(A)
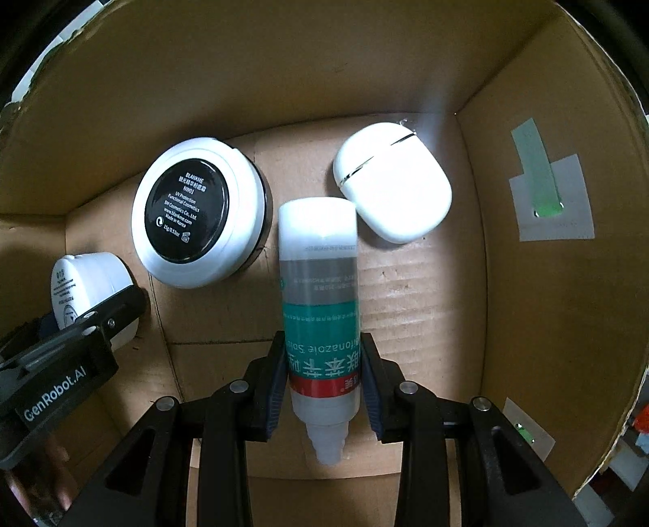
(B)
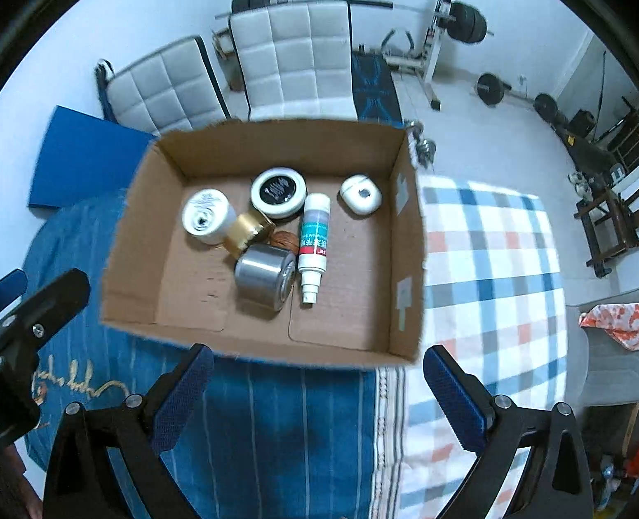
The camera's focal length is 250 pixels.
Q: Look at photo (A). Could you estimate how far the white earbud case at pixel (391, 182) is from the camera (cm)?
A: 9.4 centimetres
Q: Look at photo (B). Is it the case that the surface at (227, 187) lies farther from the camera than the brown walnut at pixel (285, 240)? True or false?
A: true
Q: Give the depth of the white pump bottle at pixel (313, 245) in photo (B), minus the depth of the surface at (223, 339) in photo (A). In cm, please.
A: 16.2 centimetres
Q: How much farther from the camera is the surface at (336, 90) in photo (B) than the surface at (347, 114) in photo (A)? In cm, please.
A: 70.3 centimetres
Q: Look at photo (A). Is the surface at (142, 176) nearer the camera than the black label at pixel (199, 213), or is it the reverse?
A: the black label at pixel (199, 213)
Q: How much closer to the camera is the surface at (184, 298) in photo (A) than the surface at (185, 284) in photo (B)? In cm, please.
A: 18.9 centimetres
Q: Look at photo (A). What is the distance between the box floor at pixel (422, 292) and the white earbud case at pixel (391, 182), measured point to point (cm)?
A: 5.9 centimetres
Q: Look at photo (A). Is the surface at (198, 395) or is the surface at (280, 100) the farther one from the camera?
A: the surface at (198, 395)
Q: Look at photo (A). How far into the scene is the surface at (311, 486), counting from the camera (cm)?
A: 13.9 centimetres
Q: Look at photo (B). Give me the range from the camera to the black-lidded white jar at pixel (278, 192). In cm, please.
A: 32.5 centimetres
